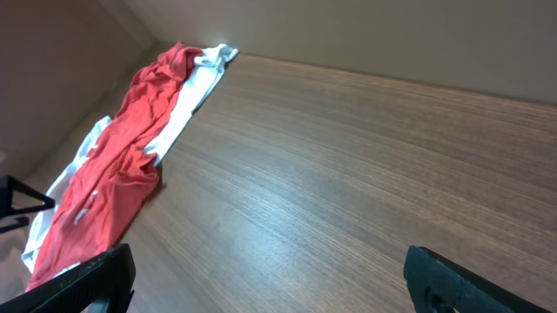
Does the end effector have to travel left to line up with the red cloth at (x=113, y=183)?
yes
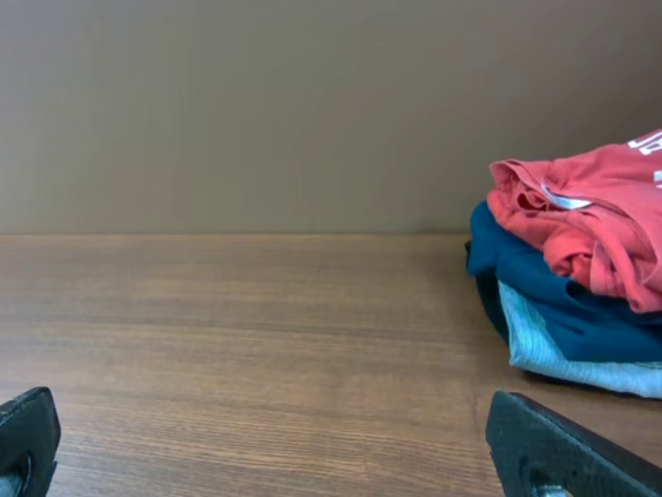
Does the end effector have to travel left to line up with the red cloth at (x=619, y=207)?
no
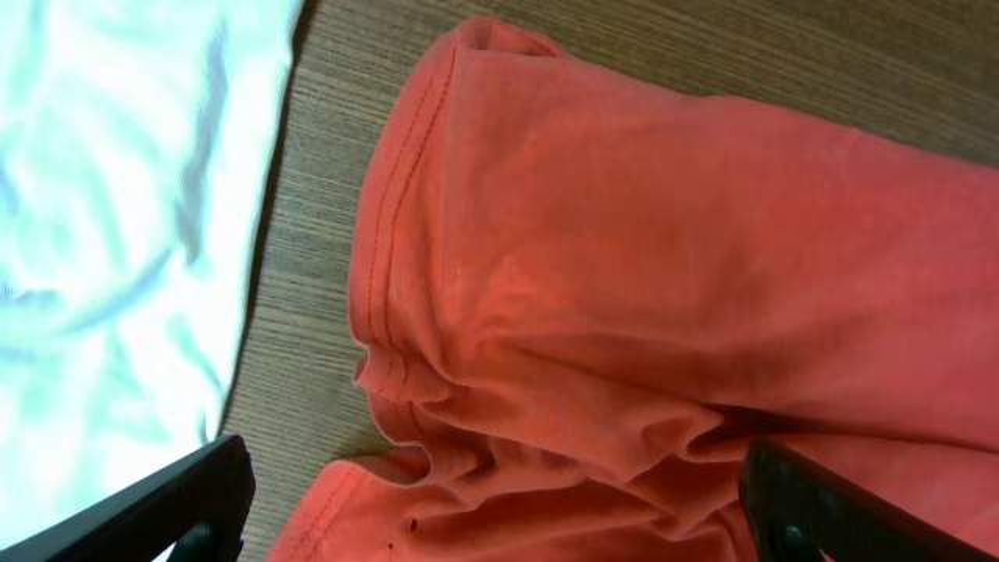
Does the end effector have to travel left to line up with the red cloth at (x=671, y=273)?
no
